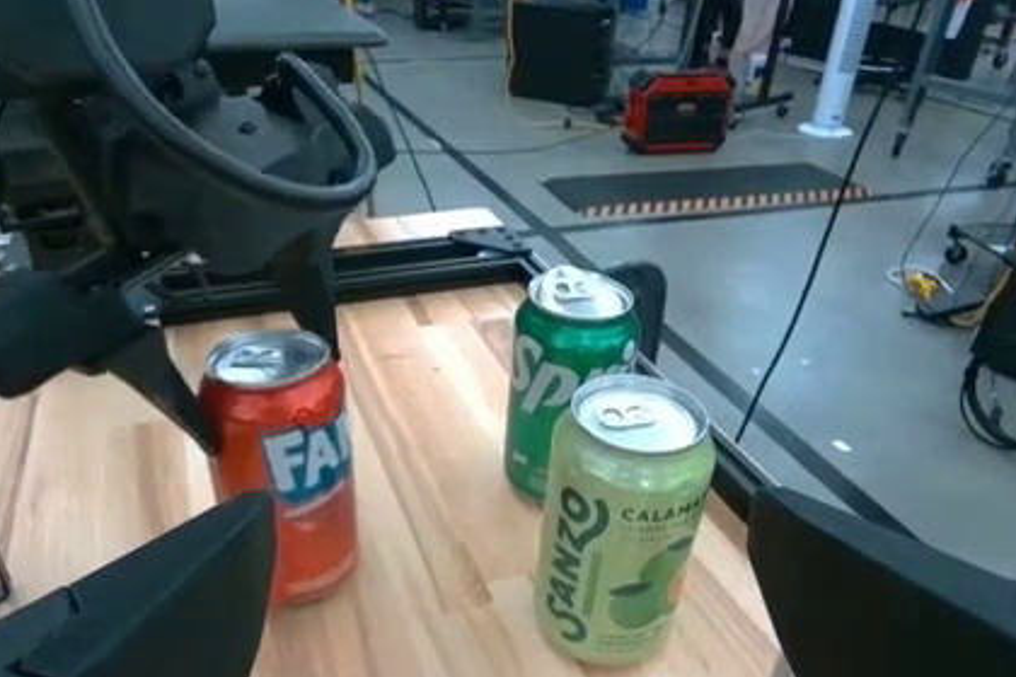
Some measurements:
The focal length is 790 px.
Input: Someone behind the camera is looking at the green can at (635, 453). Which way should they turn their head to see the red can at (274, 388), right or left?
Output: Left.
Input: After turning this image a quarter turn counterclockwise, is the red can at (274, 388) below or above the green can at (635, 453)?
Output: Below.
